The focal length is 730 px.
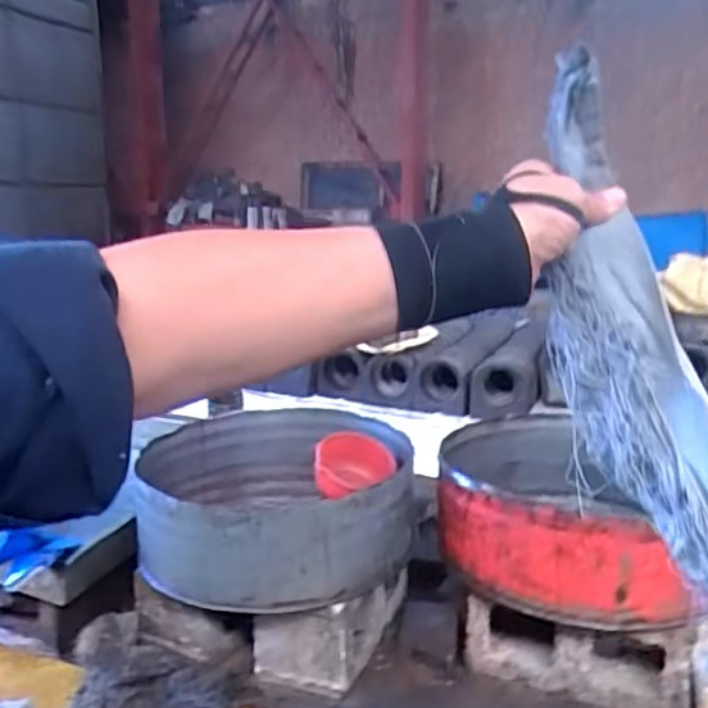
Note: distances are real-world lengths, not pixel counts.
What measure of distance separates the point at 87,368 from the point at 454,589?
1.43 meters

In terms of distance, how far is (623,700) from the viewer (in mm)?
1248

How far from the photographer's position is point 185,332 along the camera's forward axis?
356 millimetres

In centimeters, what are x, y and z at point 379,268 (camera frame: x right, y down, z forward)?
(1.3, -4.5, 38.0)

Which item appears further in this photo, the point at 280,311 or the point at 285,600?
the point at 285,600

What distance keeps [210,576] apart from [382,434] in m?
0.56

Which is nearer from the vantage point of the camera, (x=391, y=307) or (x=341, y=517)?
(x=391, y=307)

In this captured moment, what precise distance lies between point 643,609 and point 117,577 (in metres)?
1.02

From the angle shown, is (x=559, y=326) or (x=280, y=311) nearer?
(x=280, y=311)

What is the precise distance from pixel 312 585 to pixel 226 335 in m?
0.98

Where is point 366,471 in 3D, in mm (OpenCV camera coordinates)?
(28, 266, 1645)

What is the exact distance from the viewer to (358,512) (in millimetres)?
1276

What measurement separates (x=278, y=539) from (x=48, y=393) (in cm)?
99.9

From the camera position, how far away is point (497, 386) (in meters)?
2.90

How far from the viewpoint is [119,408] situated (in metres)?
0.31

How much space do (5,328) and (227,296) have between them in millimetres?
103

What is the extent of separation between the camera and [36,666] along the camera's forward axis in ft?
4.59

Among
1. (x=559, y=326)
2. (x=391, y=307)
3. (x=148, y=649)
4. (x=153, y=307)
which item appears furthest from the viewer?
(x=148, y=649)

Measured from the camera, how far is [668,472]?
1.350 ft

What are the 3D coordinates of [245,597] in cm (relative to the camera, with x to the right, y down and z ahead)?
(-18.7, 42.0, 125.4)

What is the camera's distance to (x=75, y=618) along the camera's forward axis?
1.50 m

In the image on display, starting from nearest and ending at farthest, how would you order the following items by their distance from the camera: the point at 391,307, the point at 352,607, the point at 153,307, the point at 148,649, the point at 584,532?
the point at 153,307 < the point at 391,307 < the point at 584,532 < the point at 352,607 < the point at 148,649

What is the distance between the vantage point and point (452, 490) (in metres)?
1.33
